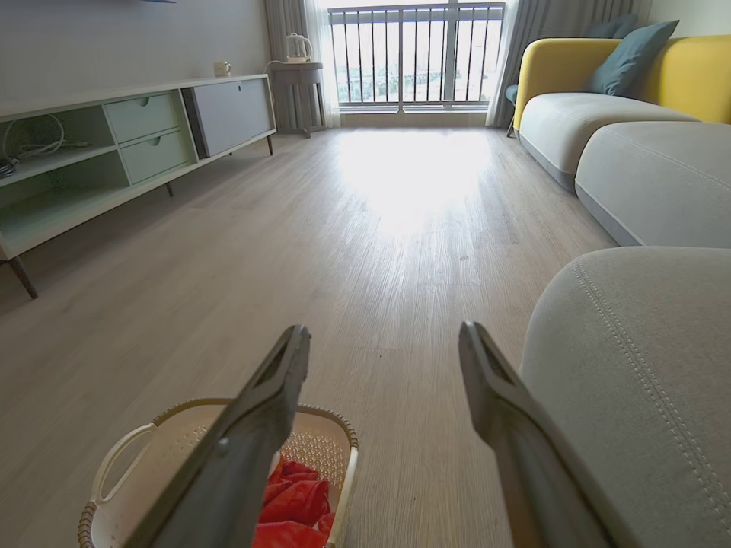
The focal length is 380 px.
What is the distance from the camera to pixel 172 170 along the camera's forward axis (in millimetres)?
1677

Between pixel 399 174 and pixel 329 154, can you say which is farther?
pixel 329 154

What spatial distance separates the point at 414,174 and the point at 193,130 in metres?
1.129

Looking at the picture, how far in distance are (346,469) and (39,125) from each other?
157.0 cm

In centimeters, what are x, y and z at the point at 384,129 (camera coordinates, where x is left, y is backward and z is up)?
(-18.1, -344.5, 133.6)

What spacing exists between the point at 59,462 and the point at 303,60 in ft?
10.291

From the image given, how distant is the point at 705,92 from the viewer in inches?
57.54

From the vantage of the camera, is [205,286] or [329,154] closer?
[205,286]

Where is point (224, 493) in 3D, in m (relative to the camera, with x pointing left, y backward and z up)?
(0.024, -0.065, -0.038)

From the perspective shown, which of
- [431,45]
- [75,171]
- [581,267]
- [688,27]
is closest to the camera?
[581,267]

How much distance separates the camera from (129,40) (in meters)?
1.854

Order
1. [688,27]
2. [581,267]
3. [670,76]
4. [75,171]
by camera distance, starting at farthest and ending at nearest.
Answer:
[688,27] → [670,76] → [75,171] → [581,267]

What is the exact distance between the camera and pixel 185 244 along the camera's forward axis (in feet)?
4.722

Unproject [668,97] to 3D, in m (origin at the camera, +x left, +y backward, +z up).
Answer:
(-1.470, -1.720, 0.862)

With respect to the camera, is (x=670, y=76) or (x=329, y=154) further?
(x=329, y=154)

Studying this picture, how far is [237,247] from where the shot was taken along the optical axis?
138.8 cm

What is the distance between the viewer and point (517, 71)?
3.200m

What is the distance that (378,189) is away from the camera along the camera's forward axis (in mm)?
1889

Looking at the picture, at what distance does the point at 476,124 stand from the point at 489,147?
3.249ft

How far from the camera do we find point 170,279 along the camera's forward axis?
1.210 meters

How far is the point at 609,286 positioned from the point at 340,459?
38.3 centimetres

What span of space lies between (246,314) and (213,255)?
1.407 ft

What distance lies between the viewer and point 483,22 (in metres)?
3.314
